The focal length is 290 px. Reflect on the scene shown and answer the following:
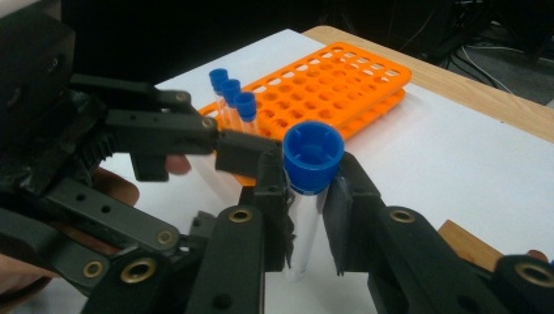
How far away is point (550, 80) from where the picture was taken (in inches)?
53.88

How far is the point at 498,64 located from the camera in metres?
1.508

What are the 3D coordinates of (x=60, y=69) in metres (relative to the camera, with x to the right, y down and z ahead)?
(-0.094, -0.038, 0.122)

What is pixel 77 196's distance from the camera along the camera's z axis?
105 mm

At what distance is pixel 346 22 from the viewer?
4.845 feet

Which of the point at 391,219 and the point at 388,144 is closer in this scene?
the point at 391,219

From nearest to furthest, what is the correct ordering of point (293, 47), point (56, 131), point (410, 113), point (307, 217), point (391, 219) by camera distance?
point (391, 219), point (307, 217), point (56, 131), point (410, 113), point (293, 47)

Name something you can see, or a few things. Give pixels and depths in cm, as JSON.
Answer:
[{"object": "tube", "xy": [305, 216], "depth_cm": 9.4}]

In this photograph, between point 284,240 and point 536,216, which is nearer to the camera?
point 284,240

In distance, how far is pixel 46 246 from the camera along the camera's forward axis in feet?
0.291

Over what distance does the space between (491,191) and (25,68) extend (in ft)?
1.138

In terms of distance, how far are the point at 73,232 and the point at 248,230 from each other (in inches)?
3.12

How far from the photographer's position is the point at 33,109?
114mm

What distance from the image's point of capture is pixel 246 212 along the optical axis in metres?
0.070

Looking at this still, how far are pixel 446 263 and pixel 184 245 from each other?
0.079m

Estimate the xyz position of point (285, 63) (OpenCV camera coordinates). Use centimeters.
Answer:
(1.5, -15.5, 47.2)

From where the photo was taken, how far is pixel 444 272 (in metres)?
0.051

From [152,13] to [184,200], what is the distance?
866 mm
